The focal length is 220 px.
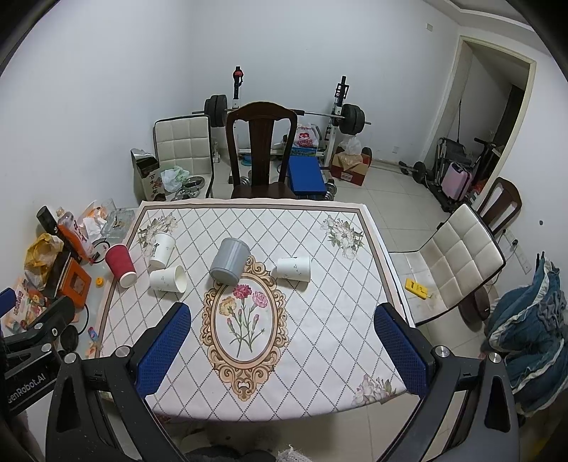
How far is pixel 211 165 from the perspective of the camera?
1433 millimetres

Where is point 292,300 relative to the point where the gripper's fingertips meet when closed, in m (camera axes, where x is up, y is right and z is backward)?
(-0.121, 0.029, -0.444)

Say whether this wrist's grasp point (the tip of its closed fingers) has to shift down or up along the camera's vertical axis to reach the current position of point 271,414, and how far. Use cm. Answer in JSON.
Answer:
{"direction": "down", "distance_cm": 34.7}

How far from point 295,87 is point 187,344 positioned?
237.2 cm

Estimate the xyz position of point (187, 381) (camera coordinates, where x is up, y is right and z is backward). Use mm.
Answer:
(-327, -219, -401)

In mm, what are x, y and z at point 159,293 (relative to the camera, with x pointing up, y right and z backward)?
(-147, -345, -540)

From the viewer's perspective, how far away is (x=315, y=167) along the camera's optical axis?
198.3 cm

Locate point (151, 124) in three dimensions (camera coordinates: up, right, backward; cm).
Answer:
(79.7, -88.8, -114.4)

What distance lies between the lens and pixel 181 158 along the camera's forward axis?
135.2 cm

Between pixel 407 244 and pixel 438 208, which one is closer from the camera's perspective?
pixel 407 244

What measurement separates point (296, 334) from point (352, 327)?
15.4 cm

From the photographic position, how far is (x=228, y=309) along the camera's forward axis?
53.8cm

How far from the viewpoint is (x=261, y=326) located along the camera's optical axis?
0.517m

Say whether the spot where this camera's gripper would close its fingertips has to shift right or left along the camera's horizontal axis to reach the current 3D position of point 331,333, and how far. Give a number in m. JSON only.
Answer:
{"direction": "right", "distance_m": 0.127}

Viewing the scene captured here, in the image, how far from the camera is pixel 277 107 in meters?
1.126

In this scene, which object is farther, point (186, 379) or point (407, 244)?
point (407, 244)

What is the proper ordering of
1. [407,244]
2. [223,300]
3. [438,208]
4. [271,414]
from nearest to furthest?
[271,414]
[223,300]
[407,244]
[438,208]

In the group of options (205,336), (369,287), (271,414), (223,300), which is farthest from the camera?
(369,287)

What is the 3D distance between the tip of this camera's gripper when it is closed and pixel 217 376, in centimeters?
42.9

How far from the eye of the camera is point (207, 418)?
351 millimetres

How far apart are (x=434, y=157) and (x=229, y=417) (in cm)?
366.5

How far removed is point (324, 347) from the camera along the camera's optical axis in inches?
19.42

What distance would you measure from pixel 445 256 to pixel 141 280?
1.369m

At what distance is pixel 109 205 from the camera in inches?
26.86

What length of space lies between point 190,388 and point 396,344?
49.9 cm

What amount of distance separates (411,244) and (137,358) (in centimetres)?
216.8
